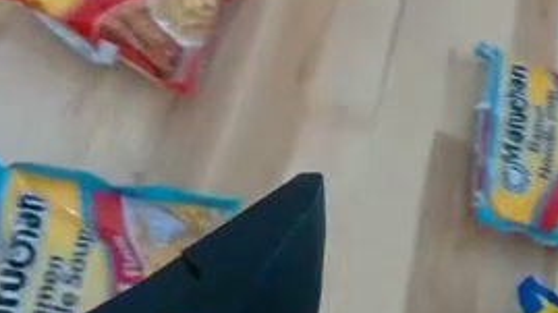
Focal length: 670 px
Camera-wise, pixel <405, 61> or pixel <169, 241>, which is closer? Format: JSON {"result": "pixel <169, 241>"}
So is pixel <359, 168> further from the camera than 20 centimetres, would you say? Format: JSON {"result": true}
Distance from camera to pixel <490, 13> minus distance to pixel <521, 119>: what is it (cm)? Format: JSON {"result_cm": 6.8}
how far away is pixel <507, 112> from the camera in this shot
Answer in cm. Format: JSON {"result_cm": 42.7}
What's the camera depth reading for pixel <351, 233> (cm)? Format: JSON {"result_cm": 40.5}
